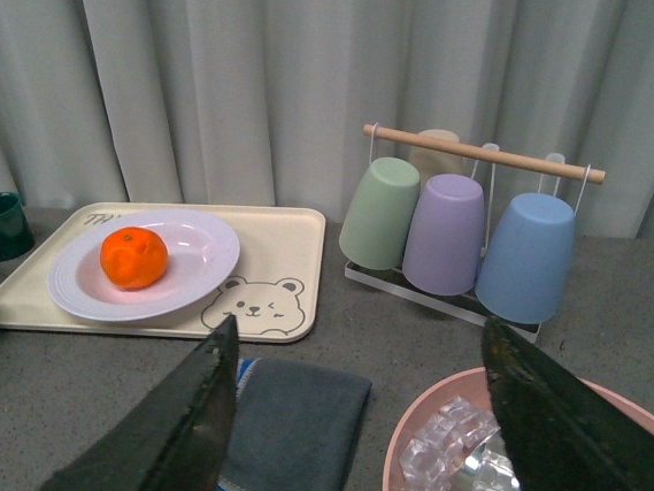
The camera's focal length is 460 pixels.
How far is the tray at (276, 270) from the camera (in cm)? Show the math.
True span: about 38.7 cm
Edges: (24, 262), (319, 276)
Span in the image = sqrt((319 - 24)^2 + (276 - 262)^2) = 295 px
Distance = focal length * true span / span in the image = 460 * 38.7 / 295 = 60.3 cm
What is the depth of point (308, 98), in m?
0.611
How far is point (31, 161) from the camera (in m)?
0.715
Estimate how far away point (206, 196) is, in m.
0.715
